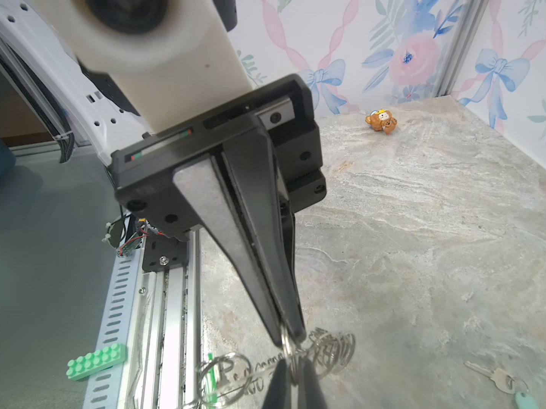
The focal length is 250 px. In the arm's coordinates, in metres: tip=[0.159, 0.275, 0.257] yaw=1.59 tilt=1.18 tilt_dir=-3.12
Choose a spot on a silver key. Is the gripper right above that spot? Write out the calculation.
Silver key: pixel (499, 376)
Going straight down, the gripper lands at: (299, 372)
Gap right in the image ≈ 0.244 m
Gap up in the image ≈ 0.054 m
Image right, in the arm's axes = (cos(yaw), sin(yaw)) = (cos(1.59), sin(1.59)) = (-0.019, 1.000)
Image up, in the arm's axes = (-sin(yaw), cos(yaw)) = (-1.000, -0.019)
Move = gap right * image right + gap up * image up = 0.244 * (-0.019, 1.000) + 0.054 * (-1.000, -0.019) = (-0.059, 0.243) m
Goal = tip + move = (0.159, 0.275) + (-0.059, 0.243) = (0.100, 0.518) m
Distance to move = sqrt((-0.059)^2 + 0.243^2) = 0.250 m
Lined up (within 0.02 m)? 0.250 >= 0.02, so no
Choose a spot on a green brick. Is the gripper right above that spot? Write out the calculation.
Green brick: pixel (97, 360)
Going straight down, the gripper lands at: (299, 372)
Gap right in the image ≈ -0.250 m
Gap up in the image ≈ 0.062 m
Image right, in the arm's axes = (cos(yaw), sin(yaw)) = (cos(1.59), sin(1.59)) = (-0.019, 1.000)
Image up, in the arm's axes = (-sin(yaw), cos(yaw)) = (-1.000, -0.019)
Move = gap right * image right + gap up * image up = -0.250 * (-0.019, 1.000) + 0.062 * (-1.000, -0.019) = (-0.057, -0.251) m
Goal = tip + move = (0.159, 0.275) + (-0.057, -0.251) = (0.102, 0.024) m
Distance to move = sqrt((-0.057)^2 + (-0.251)^2) = 0.257 m
Lined up (within 0.02 m)? 0.257 >= 0.02, so no
